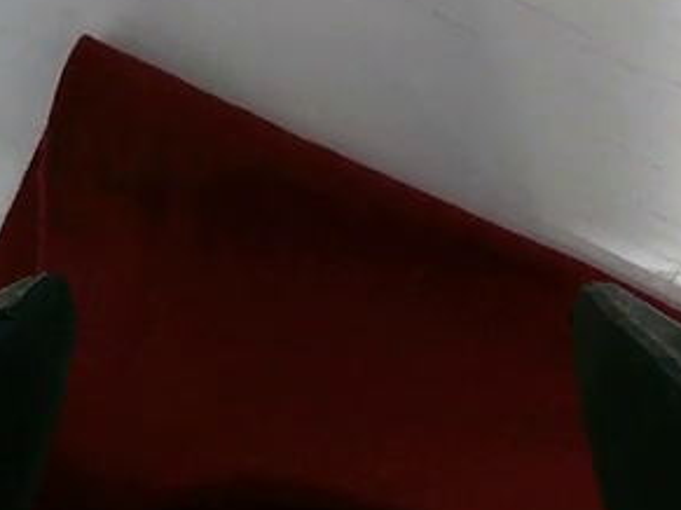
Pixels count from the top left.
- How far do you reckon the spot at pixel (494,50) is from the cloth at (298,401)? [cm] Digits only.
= 8.0
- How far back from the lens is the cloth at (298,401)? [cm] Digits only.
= 18.7
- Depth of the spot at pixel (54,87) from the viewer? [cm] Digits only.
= 17.0
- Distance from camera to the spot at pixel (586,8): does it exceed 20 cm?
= No.
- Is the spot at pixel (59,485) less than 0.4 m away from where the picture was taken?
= Yes.
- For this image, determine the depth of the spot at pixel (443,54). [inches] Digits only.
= 6.1
